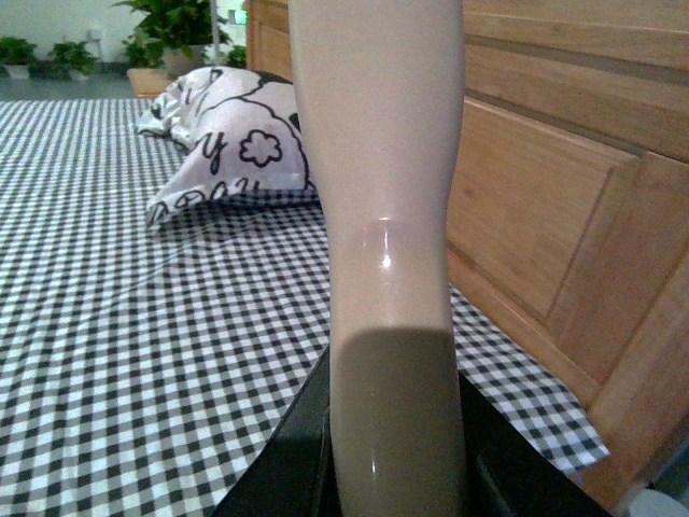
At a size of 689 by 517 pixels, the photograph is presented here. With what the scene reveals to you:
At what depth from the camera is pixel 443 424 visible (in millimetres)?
69

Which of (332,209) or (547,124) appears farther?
(547,124)

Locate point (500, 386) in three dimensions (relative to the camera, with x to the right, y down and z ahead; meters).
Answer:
(0.167, 0.131, 0.458)

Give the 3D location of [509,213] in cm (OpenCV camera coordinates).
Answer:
(20.0, -6.0, 51.6)

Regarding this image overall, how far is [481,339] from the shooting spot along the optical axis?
52.6 centimetres

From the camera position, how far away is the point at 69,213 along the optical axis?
0.71m

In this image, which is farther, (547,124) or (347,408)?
(547,124)

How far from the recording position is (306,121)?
97mm

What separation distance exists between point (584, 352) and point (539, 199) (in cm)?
17.0

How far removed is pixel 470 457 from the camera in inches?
2.70

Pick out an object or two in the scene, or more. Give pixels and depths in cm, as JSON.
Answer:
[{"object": "beige brush handle", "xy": [381, 162], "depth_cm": 8.4}]

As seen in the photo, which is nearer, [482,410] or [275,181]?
[482,410]

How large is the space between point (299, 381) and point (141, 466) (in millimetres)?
156

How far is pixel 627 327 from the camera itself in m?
0.40

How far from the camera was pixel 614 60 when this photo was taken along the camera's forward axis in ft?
1.25

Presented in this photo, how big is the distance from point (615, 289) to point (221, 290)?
0.44 m

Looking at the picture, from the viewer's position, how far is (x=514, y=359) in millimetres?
496

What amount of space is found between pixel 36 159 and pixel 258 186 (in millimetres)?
556
